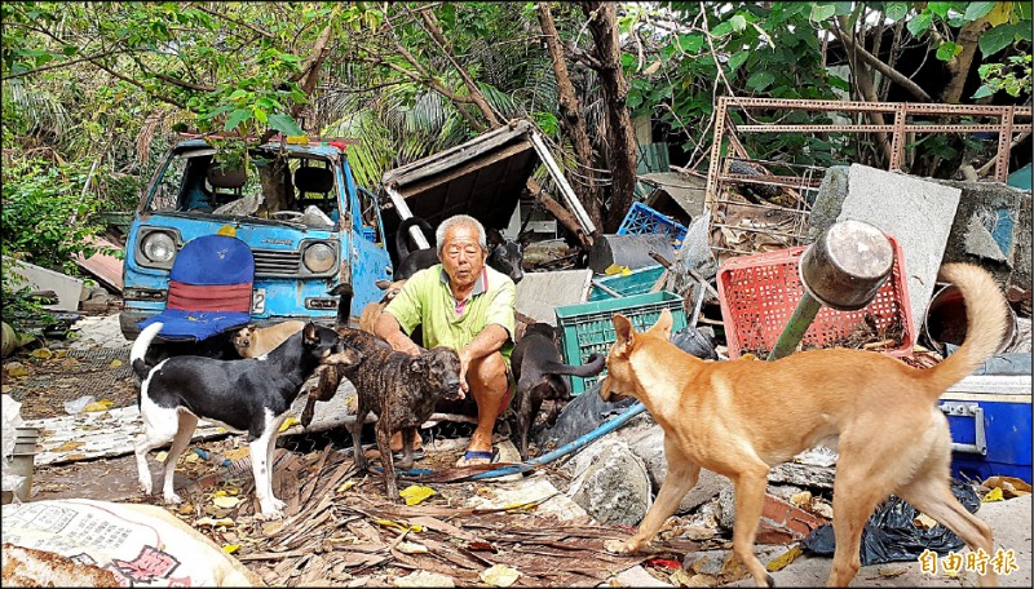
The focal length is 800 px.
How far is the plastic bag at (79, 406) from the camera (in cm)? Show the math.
Edges: (64, 410), (95, 399)
Actual size ≈ 28.8 cm
Apparent size = √((95 − 64)² + (410 − 399)²) = 33 px
Depth = focal length × actual size ÷ apparent size = 800 × 28.8 ÷ 33 = 698.2 cm
